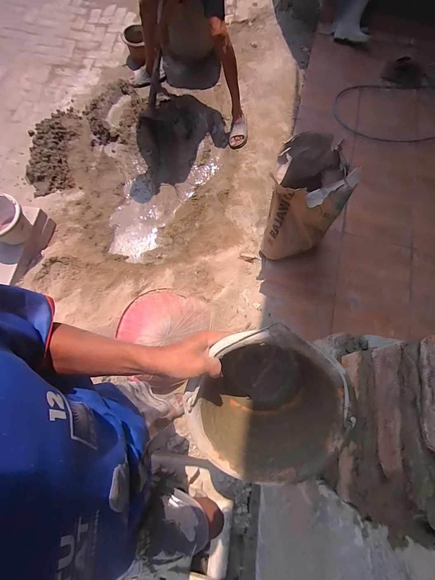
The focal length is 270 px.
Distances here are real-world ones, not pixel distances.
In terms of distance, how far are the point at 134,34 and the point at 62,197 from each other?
1311mm

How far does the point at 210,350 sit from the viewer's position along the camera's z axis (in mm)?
406

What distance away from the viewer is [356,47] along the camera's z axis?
1.88 metres

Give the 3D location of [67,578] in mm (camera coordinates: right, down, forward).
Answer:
(-127, 245, 231)

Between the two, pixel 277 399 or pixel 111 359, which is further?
pixel 277 399

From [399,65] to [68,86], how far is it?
212.1cm

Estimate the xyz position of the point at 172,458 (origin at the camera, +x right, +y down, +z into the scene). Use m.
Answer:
(-0.191, 0.720, 1.163)

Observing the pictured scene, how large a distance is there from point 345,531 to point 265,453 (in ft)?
0.58

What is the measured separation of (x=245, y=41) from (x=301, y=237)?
1.91 meters

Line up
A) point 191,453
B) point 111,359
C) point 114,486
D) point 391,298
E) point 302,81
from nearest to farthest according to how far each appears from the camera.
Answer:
point 114,486, point 111,359, point 191,453, point 391,298, point 302,81

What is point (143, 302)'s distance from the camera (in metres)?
1.13

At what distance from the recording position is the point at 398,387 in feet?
1.31

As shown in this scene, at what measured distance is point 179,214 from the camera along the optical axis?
173.6 cm

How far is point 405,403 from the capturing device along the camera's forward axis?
1.244ft

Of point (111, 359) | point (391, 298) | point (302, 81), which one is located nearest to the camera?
point (111, 359)

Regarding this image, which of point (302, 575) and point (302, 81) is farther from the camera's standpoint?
point (302, 81)

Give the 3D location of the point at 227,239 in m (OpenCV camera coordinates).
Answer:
(0.059, -0.298, 1.595)

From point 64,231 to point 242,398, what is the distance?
5.114 feet

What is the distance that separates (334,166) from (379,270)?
65.3 centimetres

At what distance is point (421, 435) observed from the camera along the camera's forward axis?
1.133 feet

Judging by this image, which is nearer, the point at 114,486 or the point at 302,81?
the point at 114,486

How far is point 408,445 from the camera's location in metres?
0.36

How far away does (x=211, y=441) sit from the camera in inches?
17.63
